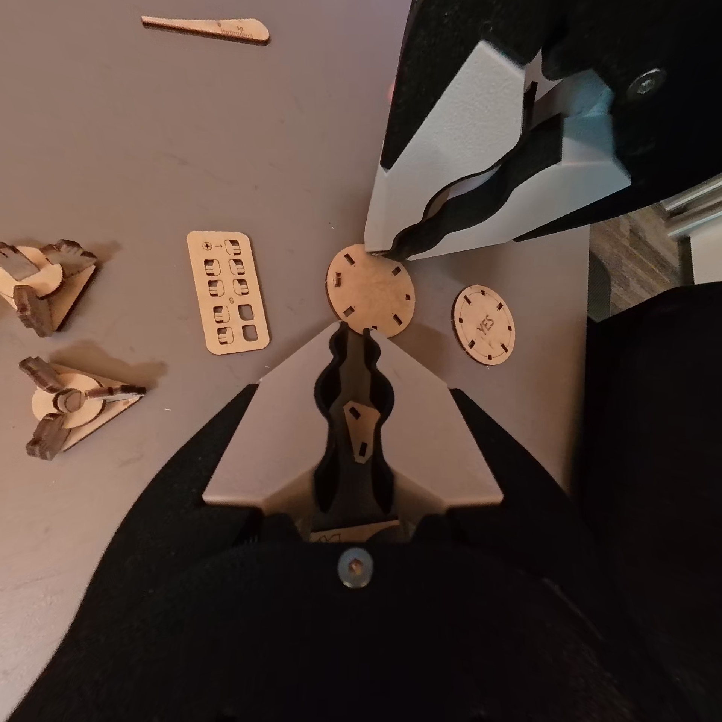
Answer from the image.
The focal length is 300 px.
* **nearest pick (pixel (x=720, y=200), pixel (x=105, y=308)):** pixel (x=105, y=308)
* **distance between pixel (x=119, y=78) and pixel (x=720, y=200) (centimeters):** 340.1
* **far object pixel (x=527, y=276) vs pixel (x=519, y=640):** pixel (x=527, y=276)
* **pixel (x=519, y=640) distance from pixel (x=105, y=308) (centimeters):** 14.7
